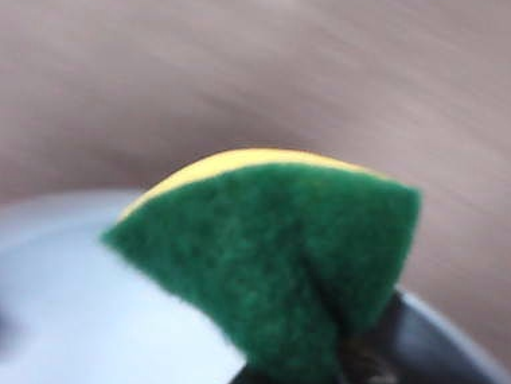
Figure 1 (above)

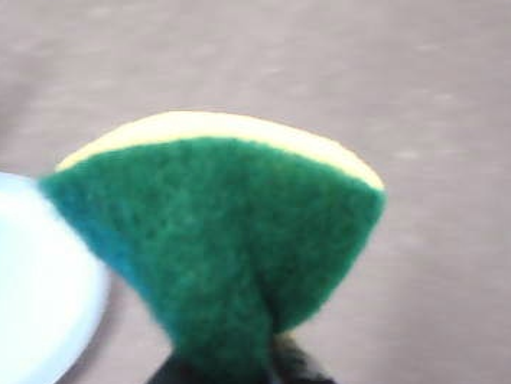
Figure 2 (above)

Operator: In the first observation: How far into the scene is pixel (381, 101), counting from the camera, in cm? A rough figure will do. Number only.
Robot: 38
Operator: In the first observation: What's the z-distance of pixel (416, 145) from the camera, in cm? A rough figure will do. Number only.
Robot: 36
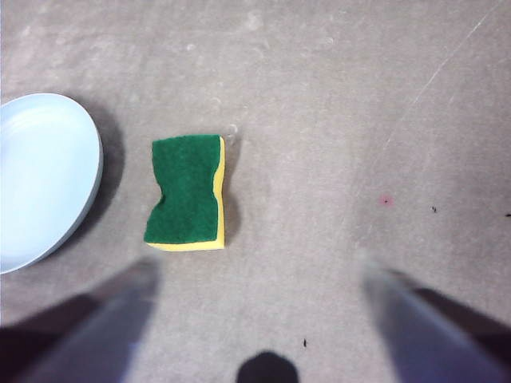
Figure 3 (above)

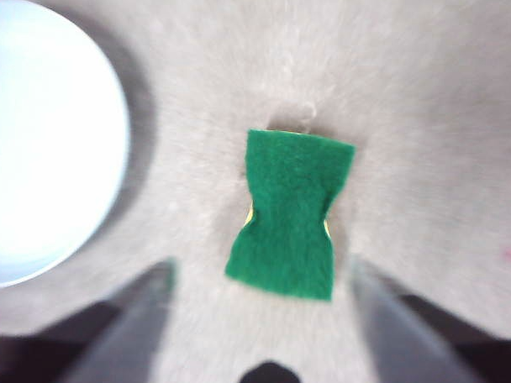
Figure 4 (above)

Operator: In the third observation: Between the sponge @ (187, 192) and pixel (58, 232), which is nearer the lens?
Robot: sponge @ (187, 192)
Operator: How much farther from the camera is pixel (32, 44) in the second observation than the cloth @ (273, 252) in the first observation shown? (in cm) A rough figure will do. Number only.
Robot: 50
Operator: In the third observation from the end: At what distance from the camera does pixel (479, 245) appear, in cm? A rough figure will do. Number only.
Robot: 52
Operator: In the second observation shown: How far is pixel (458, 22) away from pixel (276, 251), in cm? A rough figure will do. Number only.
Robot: 65
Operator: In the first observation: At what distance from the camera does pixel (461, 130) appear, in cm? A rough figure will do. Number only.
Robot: 36
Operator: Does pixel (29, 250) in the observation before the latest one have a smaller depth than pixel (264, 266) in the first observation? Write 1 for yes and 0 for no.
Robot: 0
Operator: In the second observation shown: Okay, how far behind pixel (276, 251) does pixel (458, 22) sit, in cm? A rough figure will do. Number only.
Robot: 58
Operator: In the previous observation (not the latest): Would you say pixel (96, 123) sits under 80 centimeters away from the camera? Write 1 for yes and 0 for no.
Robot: 1
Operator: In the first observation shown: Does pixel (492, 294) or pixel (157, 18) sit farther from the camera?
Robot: pixel (157, 18)
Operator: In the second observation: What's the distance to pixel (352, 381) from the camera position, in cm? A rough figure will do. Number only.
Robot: 44
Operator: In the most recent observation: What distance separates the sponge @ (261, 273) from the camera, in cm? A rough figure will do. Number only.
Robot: 23
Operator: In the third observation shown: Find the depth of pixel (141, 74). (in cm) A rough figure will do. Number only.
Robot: 41
